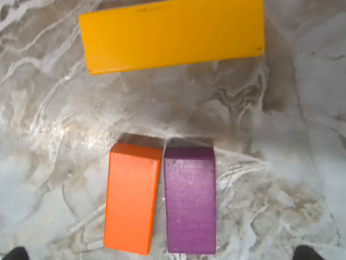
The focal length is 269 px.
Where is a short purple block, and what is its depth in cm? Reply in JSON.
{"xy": [191, 199], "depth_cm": 15.4}
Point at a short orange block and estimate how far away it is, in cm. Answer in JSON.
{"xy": [130, 197], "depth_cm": 15.7}
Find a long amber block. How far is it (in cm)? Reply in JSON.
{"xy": [173, 29], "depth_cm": 13.2}
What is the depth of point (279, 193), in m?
0.162
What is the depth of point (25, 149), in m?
0.173
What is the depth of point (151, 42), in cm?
13.4
